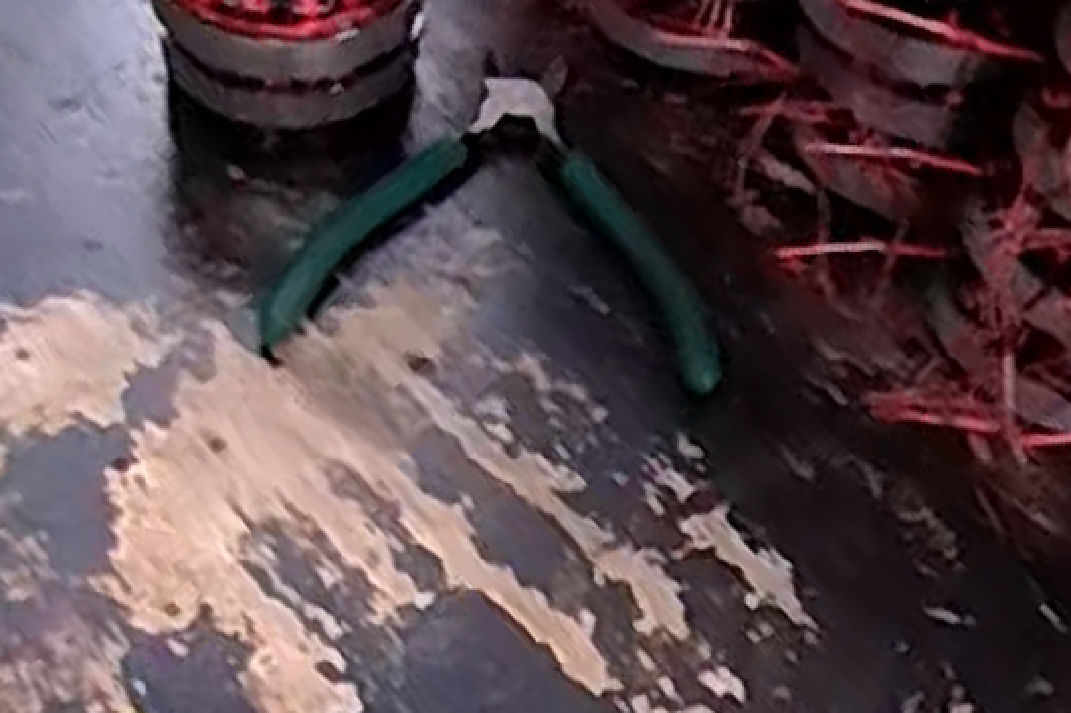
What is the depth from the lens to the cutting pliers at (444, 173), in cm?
50.4
